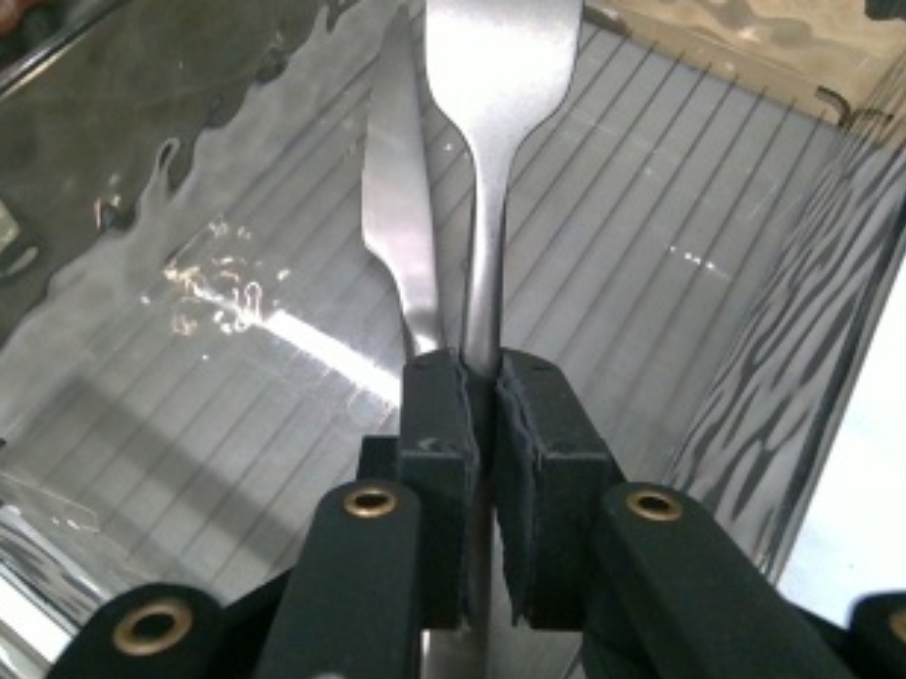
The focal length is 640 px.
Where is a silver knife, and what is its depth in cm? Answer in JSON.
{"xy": [395, 213], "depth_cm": 19.2}
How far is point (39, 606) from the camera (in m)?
0.121
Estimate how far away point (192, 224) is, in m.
0.188
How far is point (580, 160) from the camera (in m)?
0.206
